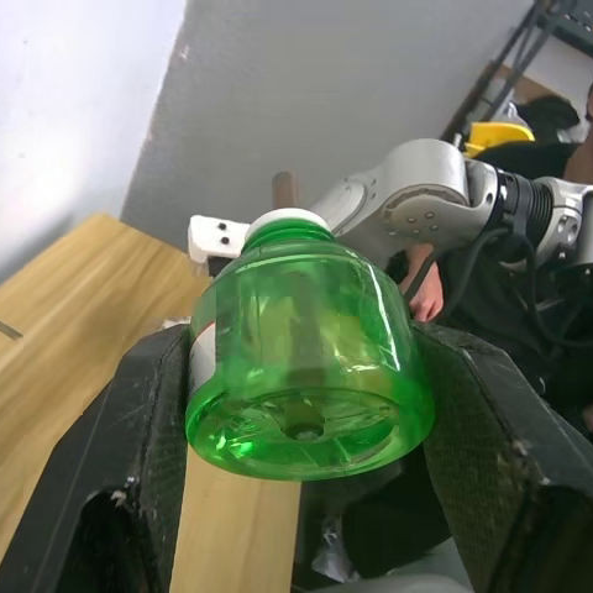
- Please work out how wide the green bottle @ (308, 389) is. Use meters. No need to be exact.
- 0.04 m
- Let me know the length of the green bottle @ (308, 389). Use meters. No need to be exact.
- 0.06 m
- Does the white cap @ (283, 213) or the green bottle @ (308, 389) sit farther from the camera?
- the white cap
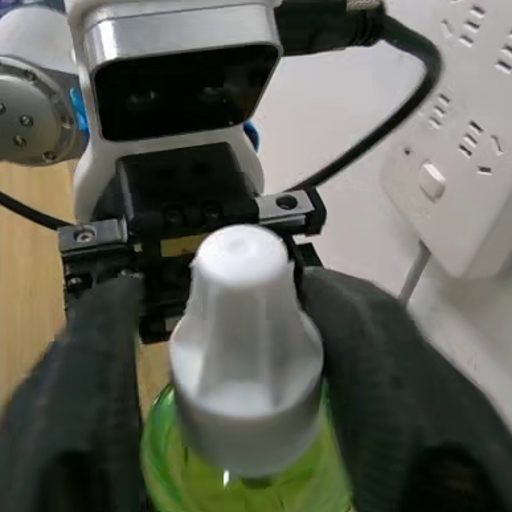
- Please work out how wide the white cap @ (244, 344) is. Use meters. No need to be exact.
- 0.03 m
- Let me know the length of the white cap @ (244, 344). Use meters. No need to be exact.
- 0.04 m
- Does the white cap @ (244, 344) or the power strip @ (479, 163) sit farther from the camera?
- the power strip
